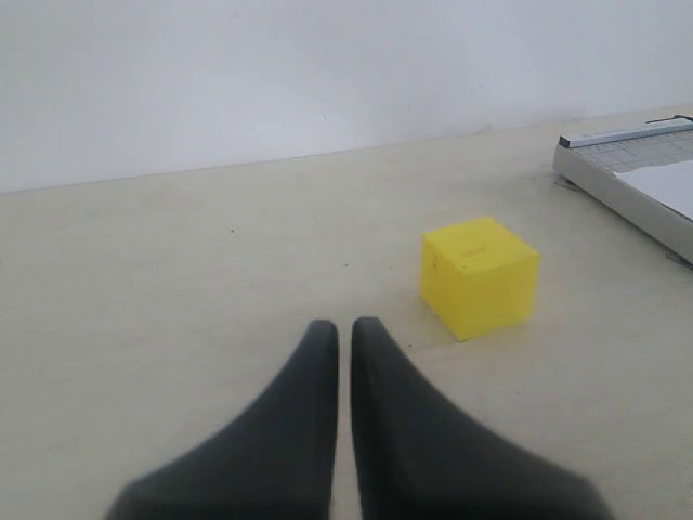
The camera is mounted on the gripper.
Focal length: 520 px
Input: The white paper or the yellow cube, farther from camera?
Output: The white paper
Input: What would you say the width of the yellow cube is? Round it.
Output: Around 9 centimetres
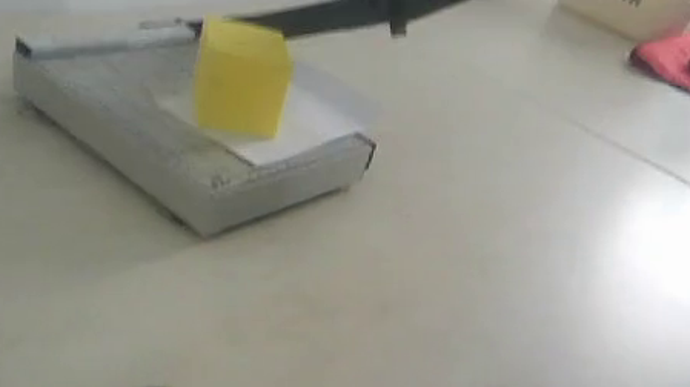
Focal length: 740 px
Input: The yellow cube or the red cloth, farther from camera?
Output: The red cloth
